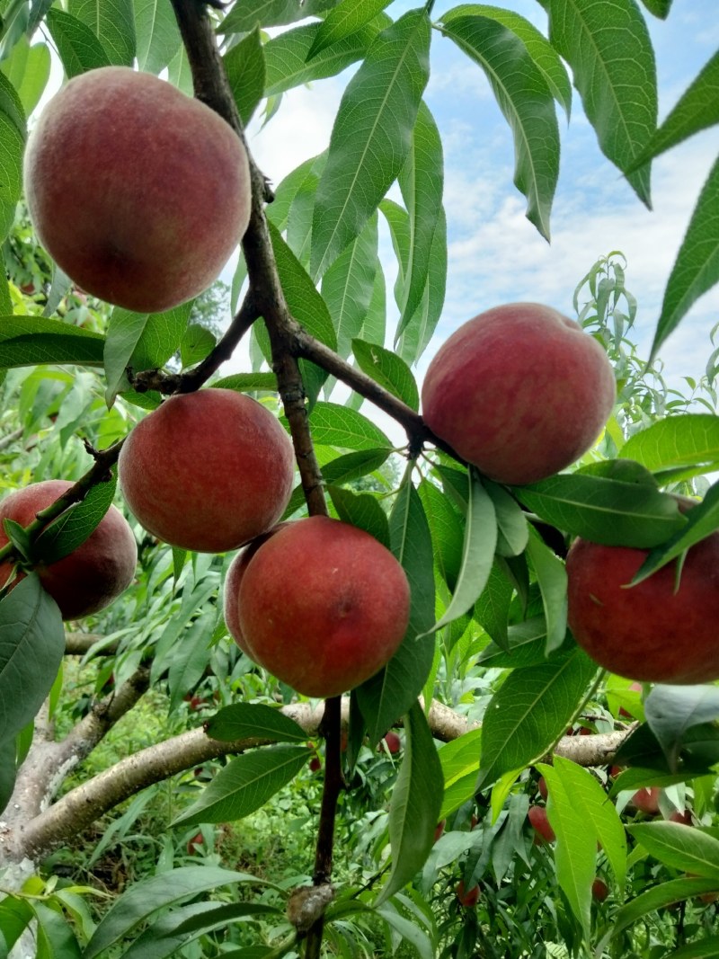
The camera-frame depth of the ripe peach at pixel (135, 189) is 13.6 inches.
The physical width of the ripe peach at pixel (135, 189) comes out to 2.7 inches.
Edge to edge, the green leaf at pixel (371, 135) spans 1.2 inches.
